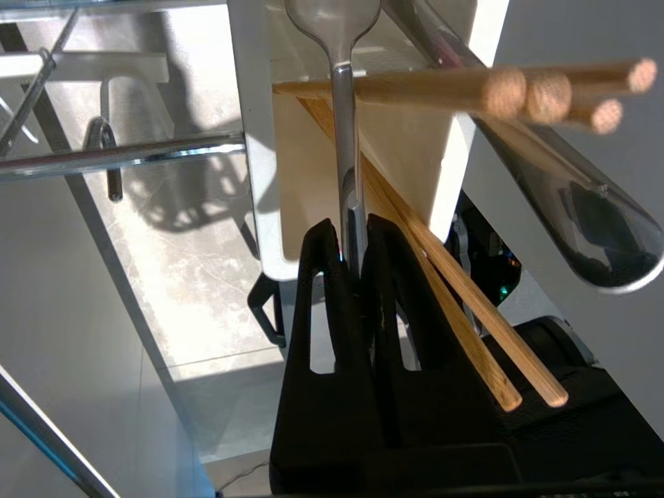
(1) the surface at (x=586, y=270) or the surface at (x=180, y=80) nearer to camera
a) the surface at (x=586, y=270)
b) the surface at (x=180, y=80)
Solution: a
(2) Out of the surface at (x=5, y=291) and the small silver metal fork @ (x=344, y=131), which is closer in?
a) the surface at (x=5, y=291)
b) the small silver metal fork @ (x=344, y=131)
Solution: b
